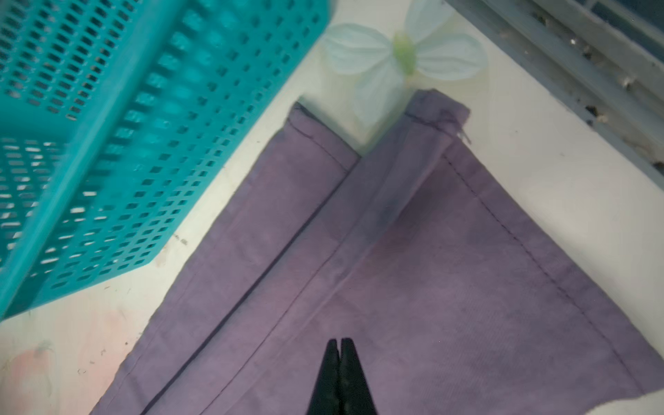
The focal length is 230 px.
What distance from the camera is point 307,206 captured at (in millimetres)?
182

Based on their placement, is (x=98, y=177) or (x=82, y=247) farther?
(x=82, y=247)

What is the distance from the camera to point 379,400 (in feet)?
0.511

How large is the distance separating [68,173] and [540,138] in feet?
0.818

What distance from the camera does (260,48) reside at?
147mm

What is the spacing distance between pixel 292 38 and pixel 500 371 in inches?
9.28

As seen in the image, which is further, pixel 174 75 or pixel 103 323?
pixel 103 323

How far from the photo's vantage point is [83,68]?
0.253 meters

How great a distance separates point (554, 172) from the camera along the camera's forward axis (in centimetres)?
13.0

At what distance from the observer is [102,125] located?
11.0 cm

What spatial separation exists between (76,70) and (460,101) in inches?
15.15

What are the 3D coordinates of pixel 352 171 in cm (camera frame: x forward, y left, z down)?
(17.0, -1.2, -2.9)

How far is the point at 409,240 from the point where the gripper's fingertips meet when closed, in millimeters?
85

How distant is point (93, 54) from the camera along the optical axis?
0.248m

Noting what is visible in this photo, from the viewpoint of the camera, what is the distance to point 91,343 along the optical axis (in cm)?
27.6

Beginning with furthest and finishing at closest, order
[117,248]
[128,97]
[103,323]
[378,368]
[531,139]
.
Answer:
[103,323] → [117,248] → [378,368] → [531,139] → [128,97]

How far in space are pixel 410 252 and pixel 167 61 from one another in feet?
0.541

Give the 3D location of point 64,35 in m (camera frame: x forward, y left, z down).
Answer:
(0.230, 0.268, -0.166)

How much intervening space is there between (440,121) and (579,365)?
0.144 meters

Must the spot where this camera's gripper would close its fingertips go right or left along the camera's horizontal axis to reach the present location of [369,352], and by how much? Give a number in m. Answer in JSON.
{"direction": "right", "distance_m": 0.024}

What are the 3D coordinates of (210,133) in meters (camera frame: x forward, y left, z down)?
(0.169, 0.092, -0.055)

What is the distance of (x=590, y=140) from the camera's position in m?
0.126

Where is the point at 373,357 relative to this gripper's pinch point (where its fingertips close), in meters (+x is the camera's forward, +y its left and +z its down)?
(0.064, -0.026, 0.040)

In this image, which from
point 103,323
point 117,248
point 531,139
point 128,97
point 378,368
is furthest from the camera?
point 103,323

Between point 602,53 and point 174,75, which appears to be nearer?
point 174,75

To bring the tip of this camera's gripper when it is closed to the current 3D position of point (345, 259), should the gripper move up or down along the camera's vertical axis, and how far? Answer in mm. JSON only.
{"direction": "up", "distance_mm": 21}

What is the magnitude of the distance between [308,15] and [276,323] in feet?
0.694
